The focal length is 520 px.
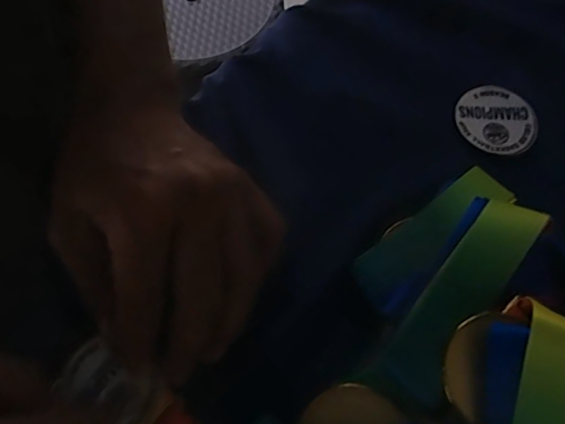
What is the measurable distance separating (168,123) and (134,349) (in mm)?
106

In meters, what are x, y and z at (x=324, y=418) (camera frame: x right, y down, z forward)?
(0.018, 0.088, 0.233)

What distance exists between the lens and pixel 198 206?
0.736 feet

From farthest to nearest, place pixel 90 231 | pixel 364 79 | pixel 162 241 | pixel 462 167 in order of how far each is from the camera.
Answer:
1. pixel 364 79
2. pixel 462 167
3. pixel 90 231
4. pixel 162 241

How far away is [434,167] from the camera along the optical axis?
29.3cm

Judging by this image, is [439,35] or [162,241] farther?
[439,35]

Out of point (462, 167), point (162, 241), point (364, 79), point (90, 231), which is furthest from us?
point (364, 79)

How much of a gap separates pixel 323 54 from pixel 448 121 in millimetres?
88

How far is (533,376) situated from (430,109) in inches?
6.48

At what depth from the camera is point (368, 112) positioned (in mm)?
313

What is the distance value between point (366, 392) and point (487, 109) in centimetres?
17.9

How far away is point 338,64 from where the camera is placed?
1.072ft

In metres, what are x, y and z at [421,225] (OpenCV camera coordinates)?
(0.071, 0.007, 0.269)

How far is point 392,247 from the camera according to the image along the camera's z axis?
0.861ft

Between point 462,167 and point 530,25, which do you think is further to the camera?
point 530,25

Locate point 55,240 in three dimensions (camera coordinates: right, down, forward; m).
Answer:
(-0.104, 0.013, 0.243)

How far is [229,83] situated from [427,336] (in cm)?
18.4

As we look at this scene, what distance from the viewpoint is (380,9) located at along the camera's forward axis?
34.3 centimetres

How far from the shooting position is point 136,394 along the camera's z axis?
0.24m

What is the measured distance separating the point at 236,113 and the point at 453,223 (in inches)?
5.46

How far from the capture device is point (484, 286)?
24.0 centimetres

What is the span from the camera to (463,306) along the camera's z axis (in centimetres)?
23.9
